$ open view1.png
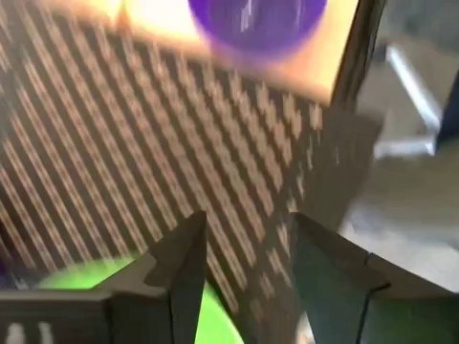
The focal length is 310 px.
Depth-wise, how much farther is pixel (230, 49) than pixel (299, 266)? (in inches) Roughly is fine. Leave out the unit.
9
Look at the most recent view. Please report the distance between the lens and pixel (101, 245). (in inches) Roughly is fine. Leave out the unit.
7
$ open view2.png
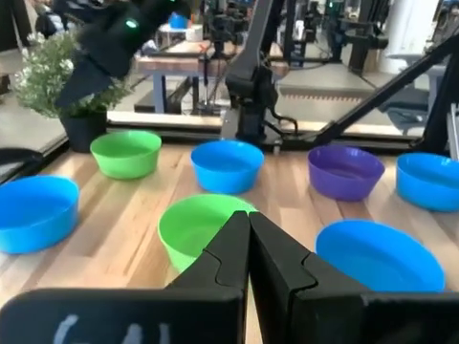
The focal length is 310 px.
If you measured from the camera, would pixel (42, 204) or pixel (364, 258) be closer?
pixel (364, 258)
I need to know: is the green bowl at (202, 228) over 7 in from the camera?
Yep
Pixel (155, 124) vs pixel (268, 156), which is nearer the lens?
pixel (268, 156)
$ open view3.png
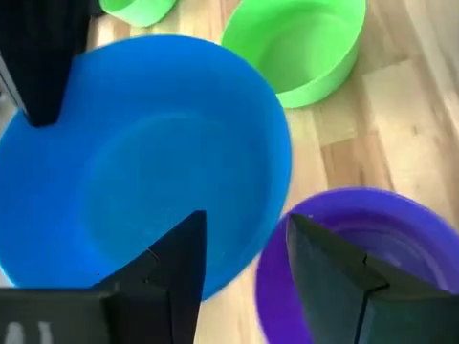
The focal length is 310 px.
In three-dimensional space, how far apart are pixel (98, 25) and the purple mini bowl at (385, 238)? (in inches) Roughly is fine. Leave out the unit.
20
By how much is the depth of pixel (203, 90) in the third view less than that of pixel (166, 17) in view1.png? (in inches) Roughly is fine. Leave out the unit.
7
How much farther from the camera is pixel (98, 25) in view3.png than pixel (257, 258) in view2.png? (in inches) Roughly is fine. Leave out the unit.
16
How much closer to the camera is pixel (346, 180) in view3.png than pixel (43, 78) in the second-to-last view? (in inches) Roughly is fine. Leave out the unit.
10
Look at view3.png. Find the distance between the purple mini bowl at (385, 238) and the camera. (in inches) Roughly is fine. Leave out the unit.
8
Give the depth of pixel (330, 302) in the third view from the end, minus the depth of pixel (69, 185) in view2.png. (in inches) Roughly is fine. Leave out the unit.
-14
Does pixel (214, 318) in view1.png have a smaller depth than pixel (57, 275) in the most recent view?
Nope
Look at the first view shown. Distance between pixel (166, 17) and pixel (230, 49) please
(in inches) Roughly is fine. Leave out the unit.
3
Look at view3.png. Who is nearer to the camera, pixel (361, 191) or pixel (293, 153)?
pixel (361, 191)
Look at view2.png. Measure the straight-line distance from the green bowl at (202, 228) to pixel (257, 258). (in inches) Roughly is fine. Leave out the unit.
13
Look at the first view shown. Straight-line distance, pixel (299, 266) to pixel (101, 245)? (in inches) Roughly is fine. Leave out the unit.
6
